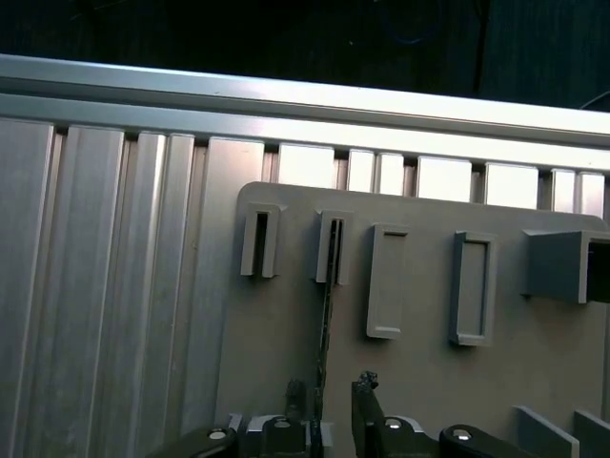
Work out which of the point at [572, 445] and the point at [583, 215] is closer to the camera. the point at [572, 445]
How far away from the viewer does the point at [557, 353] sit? 20.4 cm
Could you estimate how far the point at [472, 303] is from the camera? 19.4 cm
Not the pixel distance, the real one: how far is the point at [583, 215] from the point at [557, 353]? 7.9 cm
